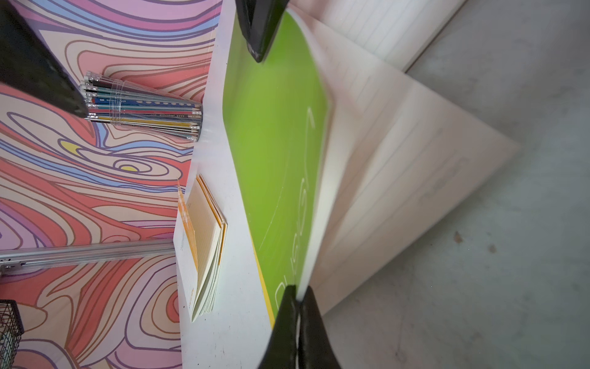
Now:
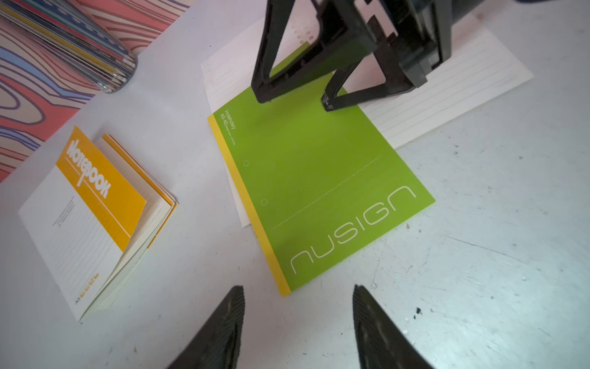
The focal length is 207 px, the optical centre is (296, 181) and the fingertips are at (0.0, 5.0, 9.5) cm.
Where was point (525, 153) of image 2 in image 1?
out of view
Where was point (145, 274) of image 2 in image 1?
[220, 287]
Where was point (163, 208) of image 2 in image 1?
[218, 229]
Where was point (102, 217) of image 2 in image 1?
[191, 244]
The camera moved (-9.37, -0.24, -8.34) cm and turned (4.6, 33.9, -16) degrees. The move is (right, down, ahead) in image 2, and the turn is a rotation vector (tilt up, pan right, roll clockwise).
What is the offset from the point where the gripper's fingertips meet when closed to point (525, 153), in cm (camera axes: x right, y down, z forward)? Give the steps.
In image 1: out of view, so can't triangulate
Estimated depth ≈ 16.7 cm
Right of the camera ≈ 18.7 cm
Down from the camera ≈ -2.1 cm
Offset = (right, down, depth) - fingertips = (18.7, -2.1, 16.7) - (0.0, 5.0, 9.5) = (18.7, -7.1, 7.2) cm
Is that point where the fingertips would close? no
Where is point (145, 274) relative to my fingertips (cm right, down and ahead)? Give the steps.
In image 1: (220, 287)
Lens distortion: small
With the camera's turn undone = (220, 287) rotated by (-4.6, -33.9, 16) degrees = (-69, 325)
Parallax in x = -69 - 145 = -214 px
Pixels from centre = -69 - 296 = -365 px
Depth = (focal length × move right - pixels from centre × move ahead) / parallax = (207 × (-9.37) - (-365) × (-8.34)) / (-214) = (-1939.59 - 3044.1) / (-214) = -4983.69 / (-214) = 23.3 cm
Right of the camera ≈ -17.1 cm
Down from the camera ≈ 9.9 cm
Offset = (right, down, depth) - fingertips = (-17.1, 9.9, 23.3) - (0.0, 5.0, 9.5) = (-17.1, 4.9, 13.8) cm
Is that point where the fingertips would close? no
